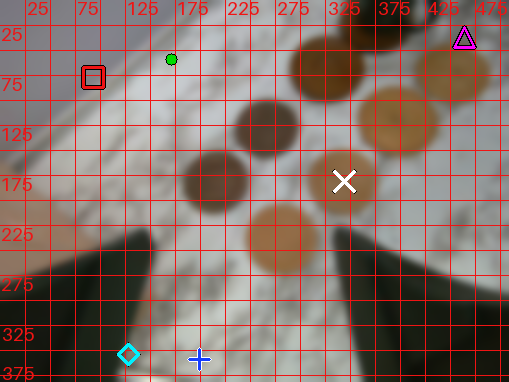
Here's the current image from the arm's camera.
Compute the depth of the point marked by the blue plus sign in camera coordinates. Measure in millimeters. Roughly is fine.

373 millimeters

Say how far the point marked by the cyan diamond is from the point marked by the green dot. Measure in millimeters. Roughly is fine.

434 millimeters

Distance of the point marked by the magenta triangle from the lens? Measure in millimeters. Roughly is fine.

460 millimeters

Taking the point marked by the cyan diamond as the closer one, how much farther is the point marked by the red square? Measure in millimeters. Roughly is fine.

115 millimeters

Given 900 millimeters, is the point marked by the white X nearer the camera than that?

Yep

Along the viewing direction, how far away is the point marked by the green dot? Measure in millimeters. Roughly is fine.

501 millimeters

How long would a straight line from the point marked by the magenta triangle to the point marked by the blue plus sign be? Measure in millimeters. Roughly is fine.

582 millimeters

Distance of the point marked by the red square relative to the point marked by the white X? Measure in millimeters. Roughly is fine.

423 millimeters

